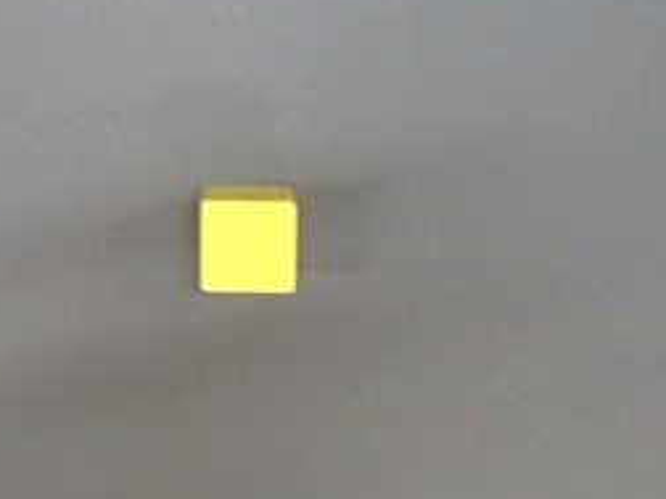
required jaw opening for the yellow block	0.050 m.
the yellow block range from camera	0.534 m.
